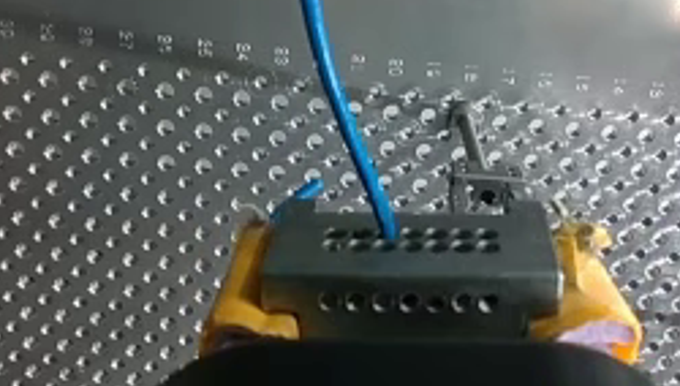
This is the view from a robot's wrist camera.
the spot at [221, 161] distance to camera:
456 mm
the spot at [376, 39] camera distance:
426 mm
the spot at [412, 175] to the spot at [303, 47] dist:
91 mm
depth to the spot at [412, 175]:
451 mm
